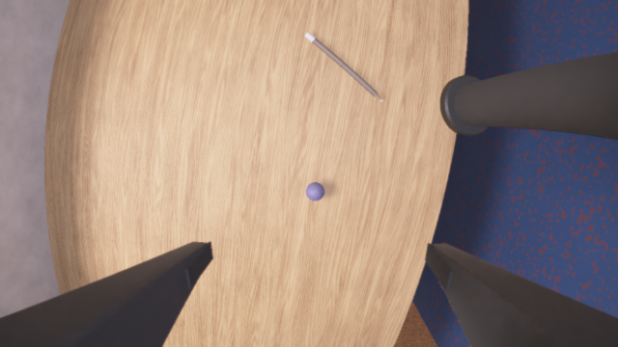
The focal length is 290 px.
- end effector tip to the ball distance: 258 mm
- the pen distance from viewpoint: 363 mm
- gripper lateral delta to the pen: 31 mm to the right
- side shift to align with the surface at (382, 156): 88 mm to the right
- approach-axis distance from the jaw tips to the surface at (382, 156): 285 mm
